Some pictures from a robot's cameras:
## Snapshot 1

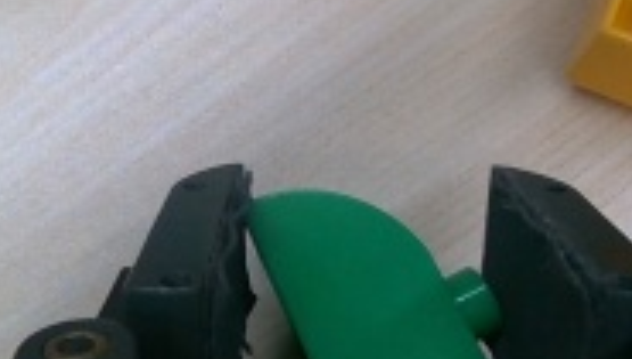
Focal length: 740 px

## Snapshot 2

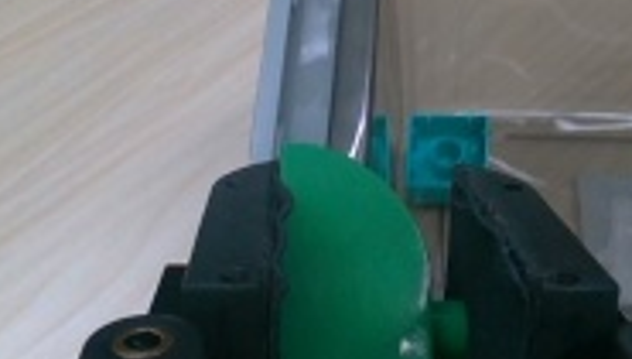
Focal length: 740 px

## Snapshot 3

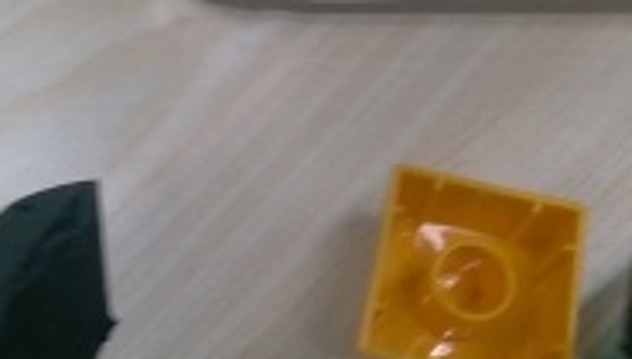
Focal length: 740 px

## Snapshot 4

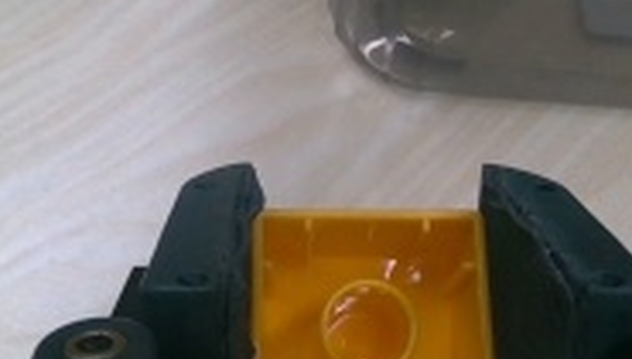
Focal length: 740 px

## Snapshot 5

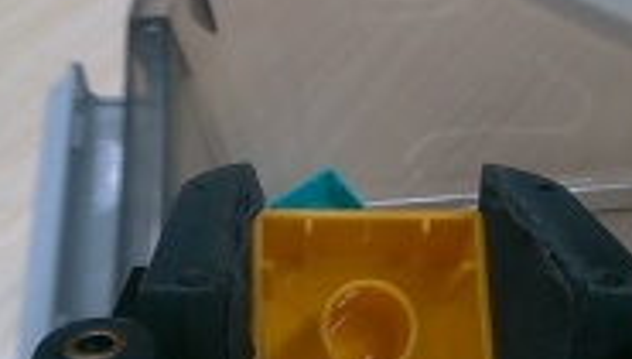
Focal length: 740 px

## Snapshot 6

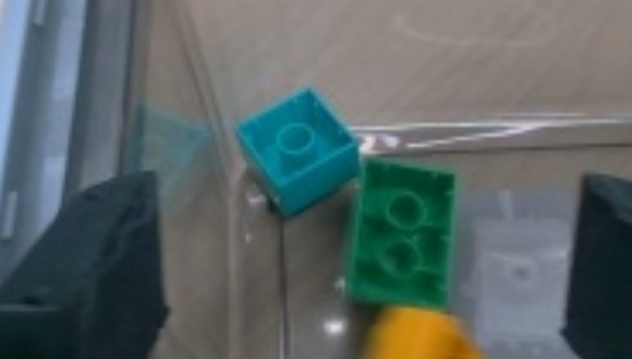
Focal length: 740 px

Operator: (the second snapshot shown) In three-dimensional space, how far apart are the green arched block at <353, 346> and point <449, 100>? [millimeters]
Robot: 246 millimeters
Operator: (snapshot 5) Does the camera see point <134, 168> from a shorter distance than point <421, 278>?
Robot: Nope
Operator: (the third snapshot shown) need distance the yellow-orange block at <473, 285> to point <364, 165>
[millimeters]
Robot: 37 millimeters
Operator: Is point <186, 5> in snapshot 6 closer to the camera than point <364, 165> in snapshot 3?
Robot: Nope
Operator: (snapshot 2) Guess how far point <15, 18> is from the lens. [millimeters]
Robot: 383 millimeters
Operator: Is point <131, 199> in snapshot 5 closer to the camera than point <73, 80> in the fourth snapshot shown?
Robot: Yep
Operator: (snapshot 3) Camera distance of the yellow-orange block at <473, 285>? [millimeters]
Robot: 121 millimeters
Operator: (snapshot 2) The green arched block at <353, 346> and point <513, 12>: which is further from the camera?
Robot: Point <513, 12>
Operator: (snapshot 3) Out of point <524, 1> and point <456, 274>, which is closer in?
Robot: Point <456, 274>
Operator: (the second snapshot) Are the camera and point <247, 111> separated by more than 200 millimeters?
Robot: Yep
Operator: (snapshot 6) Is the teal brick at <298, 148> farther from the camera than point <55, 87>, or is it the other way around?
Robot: The teal brick at <298, 148>
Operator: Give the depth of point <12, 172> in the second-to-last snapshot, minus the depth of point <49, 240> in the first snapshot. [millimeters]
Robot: 187 millimeters
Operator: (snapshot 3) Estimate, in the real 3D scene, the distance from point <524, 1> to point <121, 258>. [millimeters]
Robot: 100 millimeters
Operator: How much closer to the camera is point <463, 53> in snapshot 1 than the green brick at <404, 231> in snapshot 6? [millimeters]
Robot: 106 millimeters
